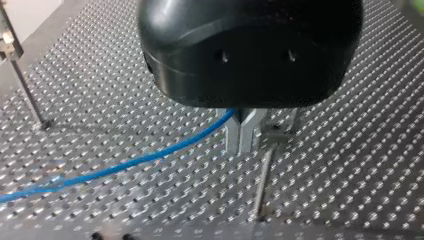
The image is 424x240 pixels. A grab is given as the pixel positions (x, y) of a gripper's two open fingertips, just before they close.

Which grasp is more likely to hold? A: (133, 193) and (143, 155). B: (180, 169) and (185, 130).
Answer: A

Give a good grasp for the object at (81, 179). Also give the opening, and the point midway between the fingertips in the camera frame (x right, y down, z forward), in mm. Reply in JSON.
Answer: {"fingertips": [[126, 198], [134, 157]], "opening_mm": 53, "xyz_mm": [-89, 53, 323]}

